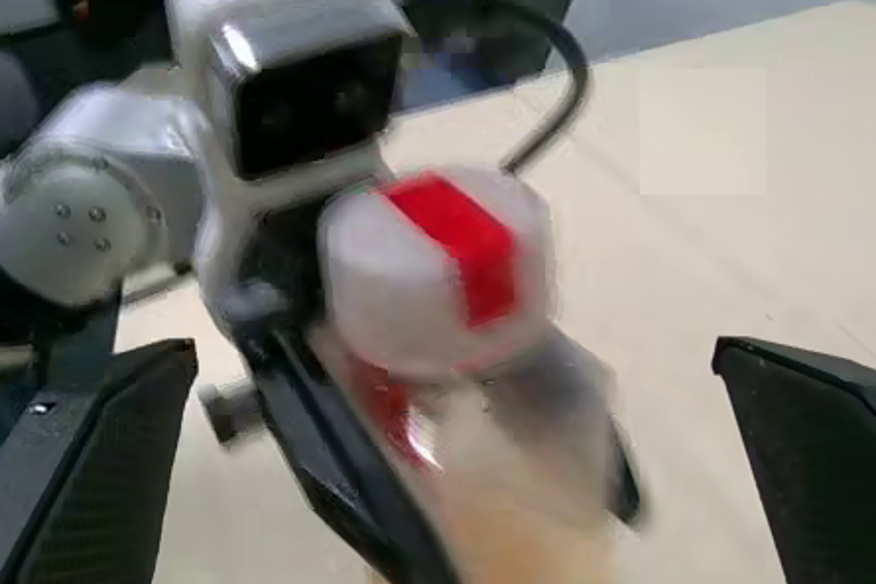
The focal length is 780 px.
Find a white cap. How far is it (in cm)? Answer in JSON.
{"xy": [438, 258], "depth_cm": 12.4}
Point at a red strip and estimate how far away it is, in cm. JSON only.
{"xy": [477, 240], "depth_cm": 12.6}
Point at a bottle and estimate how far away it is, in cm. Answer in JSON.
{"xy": [416, 303], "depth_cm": 12.6}
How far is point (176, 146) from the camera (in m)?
0.25
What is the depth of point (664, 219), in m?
0.53
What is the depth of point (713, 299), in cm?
45.3
